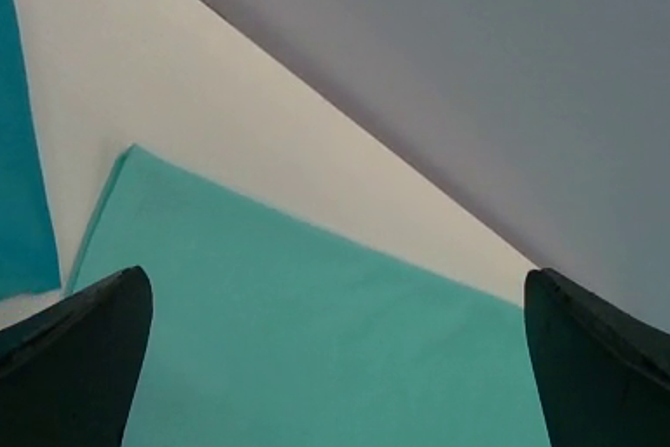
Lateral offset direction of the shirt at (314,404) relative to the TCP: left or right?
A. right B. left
B

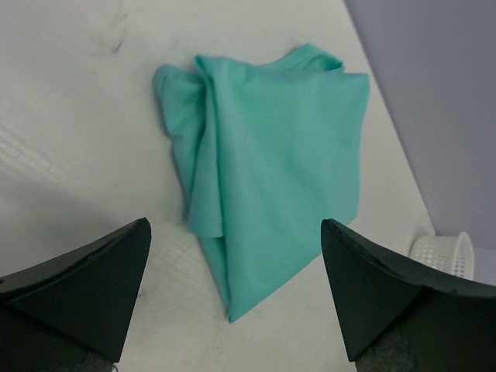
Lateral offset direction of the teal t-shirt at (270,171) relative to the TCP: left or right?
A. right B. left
A

